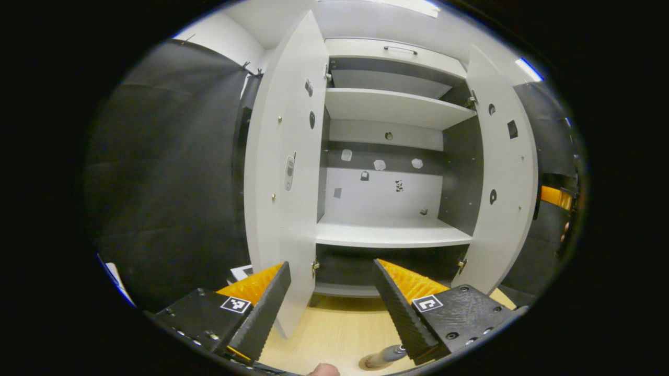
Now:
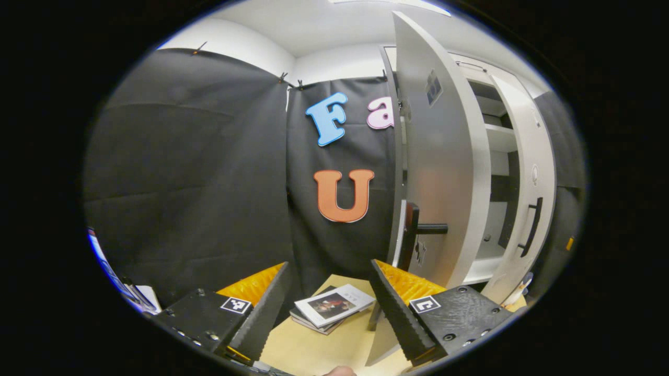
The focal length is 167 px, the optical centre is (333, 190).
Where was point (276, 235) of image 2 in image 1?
[220, 210]
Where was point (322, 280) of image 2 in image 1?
hidden
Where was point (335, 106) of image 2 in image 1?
hidden
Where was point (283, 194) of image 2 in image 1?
[228, 171]
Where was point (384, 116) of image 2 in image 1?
hidden
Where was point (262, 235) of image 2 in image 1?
[206, 208]
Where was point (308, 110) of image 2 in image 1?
hidden
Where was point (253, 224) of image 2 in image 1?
[199, 196]
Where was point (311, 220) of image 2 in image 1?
hidden
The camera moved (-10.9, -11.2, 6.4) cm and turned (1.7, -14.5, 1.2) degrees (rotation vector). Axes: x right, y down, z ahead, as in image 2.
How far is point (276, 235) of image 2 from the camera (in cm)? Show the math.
In image 1: (220, 210)
Lens distortion: too large to triangulate
Estimated depth ≈ 81.3 cm
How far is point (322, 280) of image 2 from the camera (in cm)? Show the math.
In image 1: hidden, so can't triangulate
Estimated depth ≈ 98.7 cm
